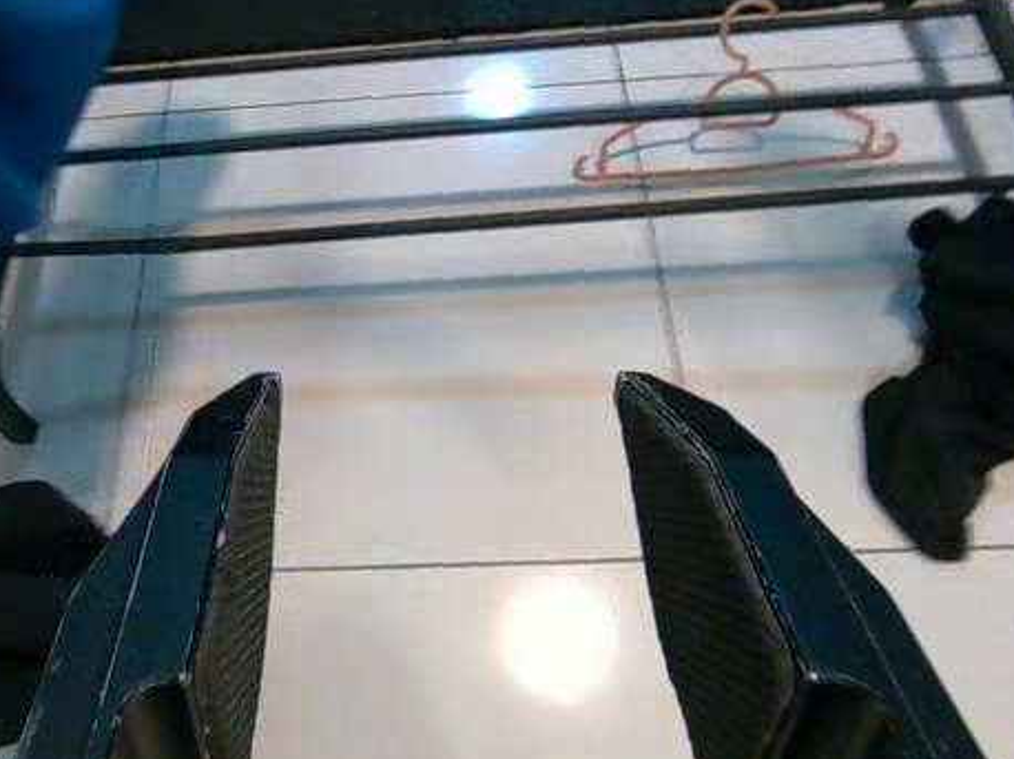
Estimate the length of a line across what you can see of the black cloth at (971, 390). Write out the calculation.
Physical size ≈ 26.4 cm
Opposite edges: (971, 217), (971, 510)
Size in the image = 510 - 217 = 293 px
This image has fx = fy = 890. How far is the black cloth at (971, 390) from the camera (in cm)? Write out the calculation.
Depth = focal length * physical size / size in the image = 890 * 26.4 / 293 = 80.2 cm
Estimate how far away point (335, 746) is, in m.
0.759
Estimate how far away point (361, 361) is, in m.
0.908
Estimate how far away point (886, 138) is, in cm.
98.4
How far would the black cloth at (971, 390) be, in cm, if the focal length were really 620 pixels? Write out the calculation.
Depth = focal length * physical size / size in the image = 620 * 26.4 / 293 = 55.9 cm
